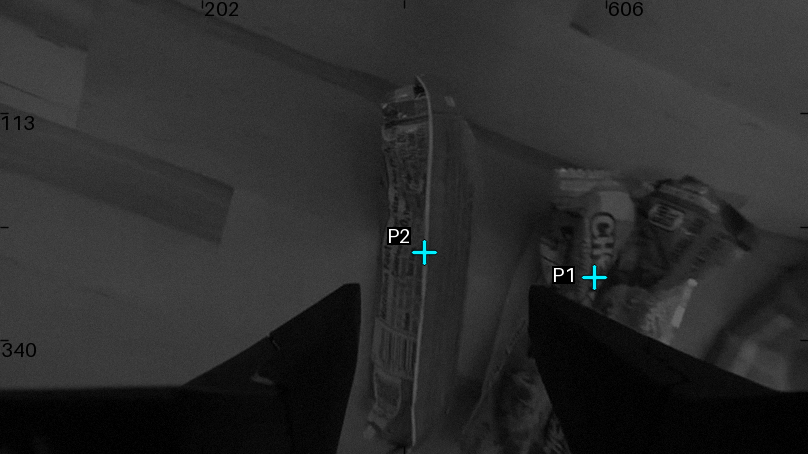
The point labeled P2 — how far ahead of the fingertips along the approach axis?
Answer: The forward distance from the fingertips along the gripper's axis to the point labeled P2 is 0.5 in.
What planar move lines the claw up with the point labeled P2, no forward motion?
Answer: Lining the jaws up with the point labeled P2 requires a translation of 0.2 in to the left and 0.4 in up.
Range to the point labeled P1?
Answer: The point labeled P1 is at a depth of 5.0 in.
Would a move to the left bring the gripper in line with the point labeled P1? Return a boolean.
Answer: false
